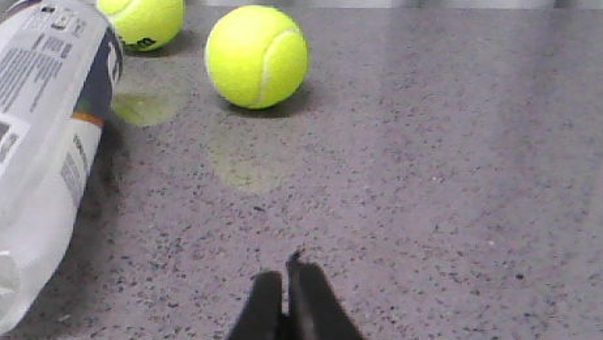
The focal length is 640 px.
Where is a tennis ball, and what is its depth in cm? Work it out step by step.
Location: (257, 47)
Edges: (256, 5), (256, 109)
Size in pixels = 109 − 5 = 104 px
Actual size ≈ 6.7 cm
Distance from the camera = focal length × actual size / size in pixels = 640 × 6.7 / 104 = 41.2 cm
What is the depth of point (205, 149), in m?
0.383
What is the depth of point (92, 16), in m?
0.370
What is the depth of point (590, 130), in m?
0.433
